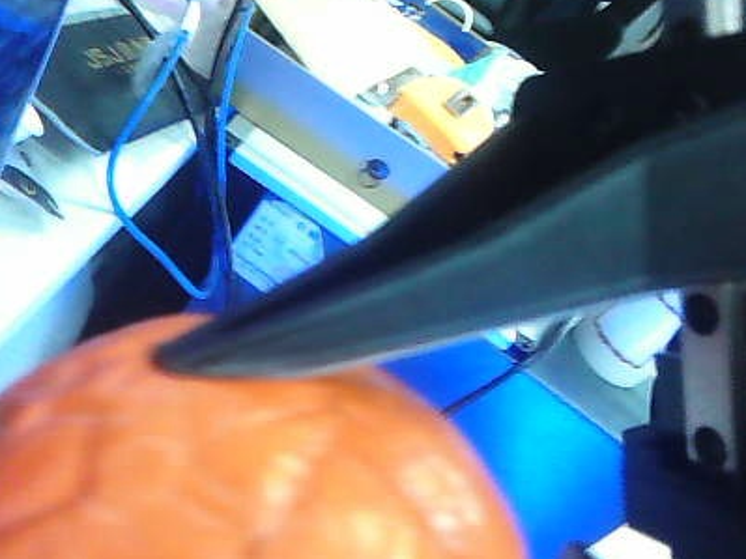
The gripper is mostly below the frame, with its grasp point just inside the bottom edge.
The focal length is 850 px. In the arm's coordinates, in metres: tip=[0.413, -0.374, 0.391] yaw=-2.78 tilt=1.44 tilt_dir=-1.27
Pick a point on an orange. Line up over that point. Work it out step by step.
Orange: at (195, 501)
Where the gripper would land: (230, 553)
Offset right in the picture ≈ -0.010 m
Offset up in the picture ≈ -0.007 m, ignoring height (the point only appears above the landing spot because of the viewpoint)
Picture right, in the arm's axes = (cos(yaw), sin(yaw)) = (cos(-2.78), sin(-2.78)) = (-0.935, -0.354)
Picture up, in the arm's axes = (-sin(yaw), cos(yaw)) = (0.354, -0.935)
Move = offset right × picture right + offset up × picture up = -0.010 × (-0.935, -0.354) + (-0.007) × (0.354, -0.935) = (0.007, 0.010) m
Goal = tip + move = (0.413, -0.374) + (0.007, 0.010) = (0.420, -0.364) m
Distance to move = √(0.007² + 0.010²) = 0.012 m
Lined up to begin with (within 0.02 m)? 0.012 < 0.02, so yes
